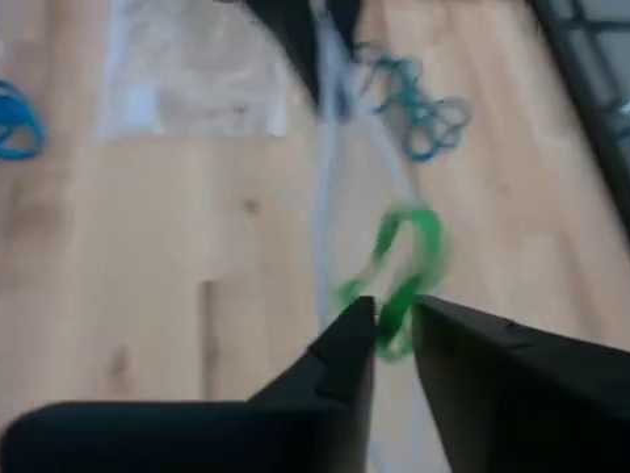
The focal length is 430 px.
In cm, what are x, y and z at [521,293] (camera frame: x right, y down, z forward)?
(16.4, 4.5, 32.4)

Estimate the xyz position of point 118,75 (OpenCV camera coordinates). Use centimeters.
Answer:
(-16.7, -13.8, 38.0)

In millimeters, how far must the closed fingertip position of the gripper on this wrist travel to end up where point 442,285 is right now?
229

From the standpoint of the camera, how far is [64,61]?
1.254ft

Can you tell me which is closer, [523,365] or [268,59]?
[523,365]

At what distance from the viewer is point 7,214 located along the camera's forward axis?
1.056ft

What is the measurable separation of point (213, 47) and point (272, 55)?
0.177 feet

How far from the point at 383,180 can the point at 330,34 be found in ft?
0.801

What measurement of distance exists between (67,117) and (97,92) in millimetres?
33

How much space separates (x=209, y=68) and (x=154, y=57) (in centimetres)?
4.9

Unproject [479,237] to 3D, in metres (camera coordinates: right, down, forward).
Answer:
(0.136, 0.001, 0.342)

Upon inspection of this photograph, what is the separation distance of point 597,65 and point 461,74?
4.849 ft

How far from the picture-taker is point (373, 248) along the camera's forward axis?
33.0 cm

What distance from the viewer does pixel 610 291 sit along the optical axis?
0.331m

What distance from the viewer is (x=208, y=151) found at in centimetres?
35.6

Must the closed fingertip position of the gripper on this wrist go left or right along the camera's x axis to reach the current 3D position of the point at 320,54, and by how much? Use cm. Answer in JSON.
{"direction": "left", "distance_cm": 1.8}

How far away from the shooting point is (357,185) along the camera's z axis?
0.353 metres

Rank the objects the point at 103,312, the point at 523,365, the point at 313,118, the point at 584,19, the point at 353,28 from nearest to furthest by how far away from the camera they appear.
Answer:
the point at 523,365
the point at 353,28
the point at 103,312
the point at 313,118
the point at 584,19

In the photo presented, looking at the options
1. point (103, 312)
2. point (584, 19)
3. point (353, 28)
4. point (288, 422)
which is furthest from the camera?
point (584, 19)

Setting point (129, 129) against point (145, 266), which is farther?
point (129, 129)

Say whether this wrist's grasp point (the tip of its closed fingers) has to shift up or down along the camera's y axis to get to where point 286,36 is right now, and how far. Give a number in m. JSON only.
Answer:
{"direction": "up", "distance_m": 0.076}

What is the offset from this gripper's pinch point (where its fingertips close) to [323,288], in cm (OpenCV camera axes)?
(-1.3, 1.9, 20.7)

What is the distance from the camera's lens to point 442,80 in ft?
1.345

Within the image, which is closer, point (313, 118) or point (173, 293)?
point (173, 293)

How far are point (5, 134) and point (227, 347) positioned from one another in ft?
0.784

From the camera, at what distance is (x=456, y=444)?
7.4cm

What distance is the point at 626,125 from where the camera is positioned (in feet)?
4.054
